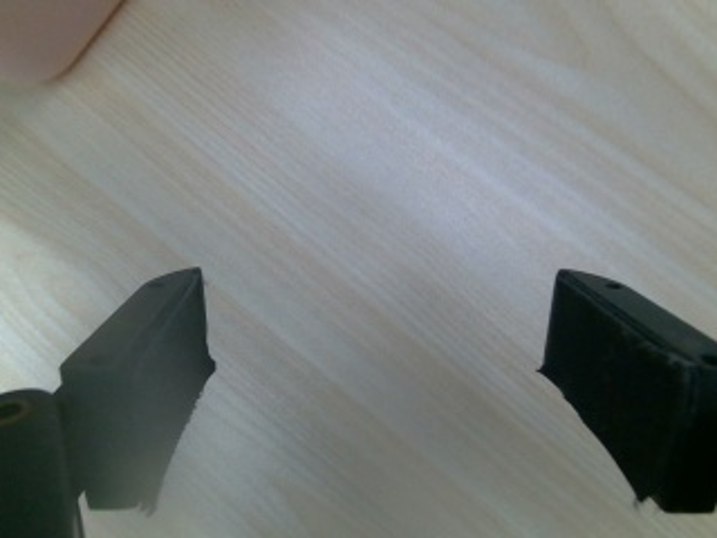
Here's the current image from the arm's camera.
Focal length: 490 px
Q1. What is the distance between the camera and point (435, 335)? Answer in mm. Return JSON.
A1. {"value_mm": 163}

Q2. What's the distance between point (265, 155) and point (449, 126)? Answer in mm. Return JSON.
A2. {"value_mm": 61}

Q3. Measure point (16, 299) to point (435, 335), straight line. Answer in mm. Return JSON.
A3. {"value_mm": 144}

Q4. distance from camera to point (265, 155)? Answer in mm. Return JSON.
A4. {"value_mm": 160}

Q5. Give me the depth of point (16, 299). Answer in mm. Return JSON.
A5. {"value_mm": 162}

